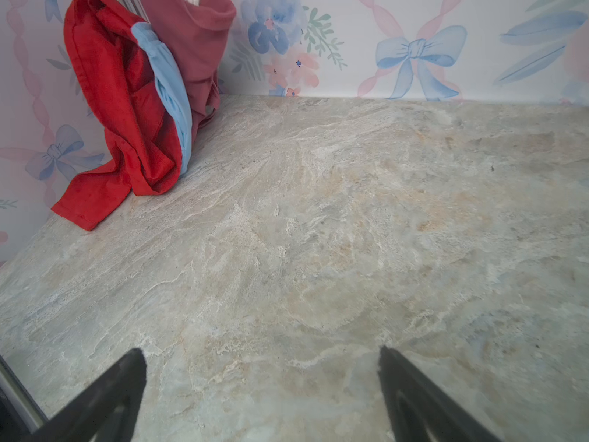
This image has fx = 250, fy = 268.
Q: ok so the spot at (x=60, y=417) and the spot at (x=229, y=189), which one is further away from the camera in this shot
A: the spot at (x=229, y=189)
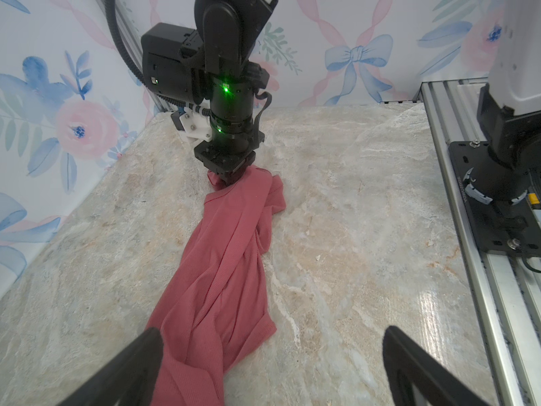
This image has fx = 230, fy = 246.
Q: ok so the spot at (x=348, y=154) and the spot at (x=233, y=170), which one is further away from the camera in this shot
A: the spot at (x=348, y=154)
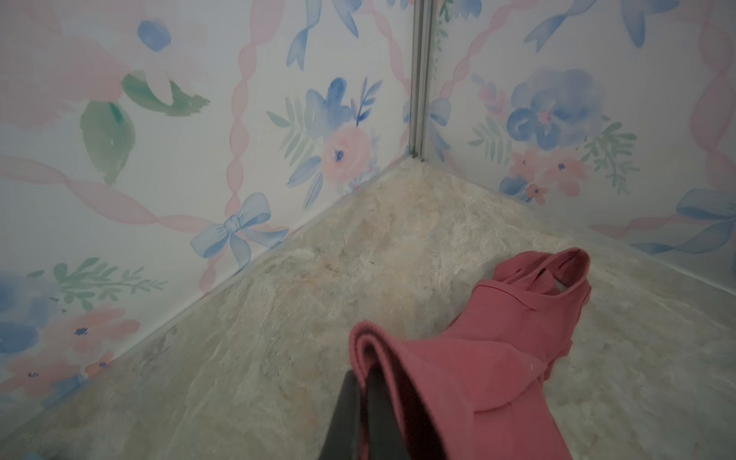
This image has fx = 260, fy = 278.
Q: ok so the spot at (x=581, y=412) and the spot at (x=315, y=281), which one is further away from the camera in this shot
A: the spot at (x=315, y=281)
